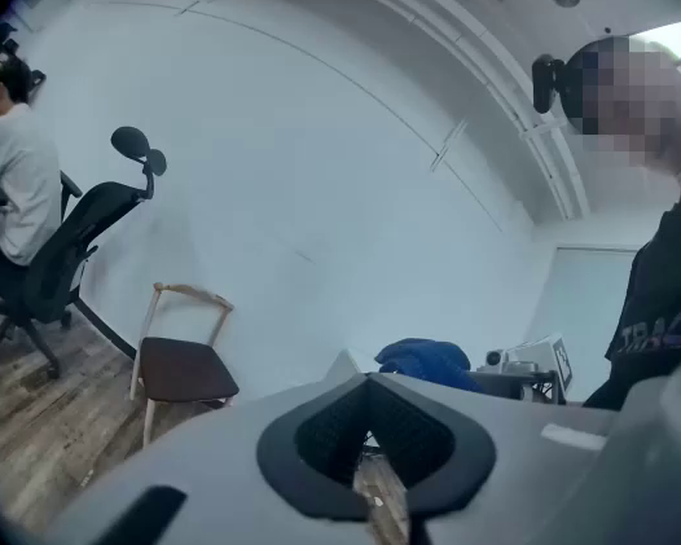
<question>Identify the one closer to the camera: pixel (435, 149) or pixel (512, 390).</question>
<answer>pixel (512, 390)</answer>
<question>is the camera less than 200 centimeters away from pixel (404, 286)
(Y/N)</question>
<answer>Y</answer>
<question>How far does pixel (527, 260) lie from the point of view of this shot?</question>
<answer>approx. 142.8 centimeters</answer>
